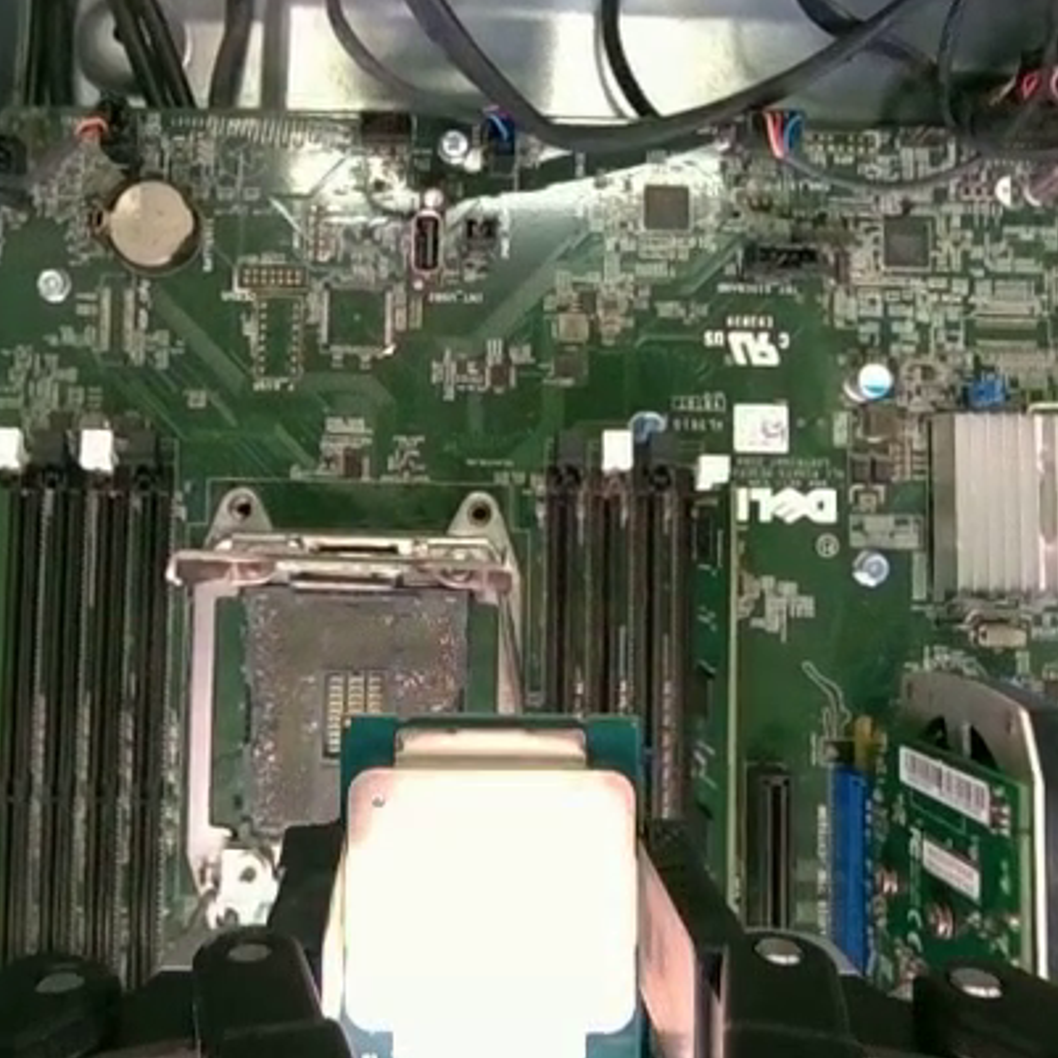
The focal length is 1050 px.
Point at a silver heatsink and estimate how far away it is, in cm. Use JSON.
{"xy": [1035, 492], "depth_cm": 23.9}
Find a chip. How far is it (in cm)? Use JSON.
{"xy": [666, 204], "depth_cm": 25.1}
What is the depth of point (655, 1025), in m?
0.13
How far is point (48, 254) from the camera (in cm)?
24.9
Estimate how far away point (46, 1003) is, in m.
0.10
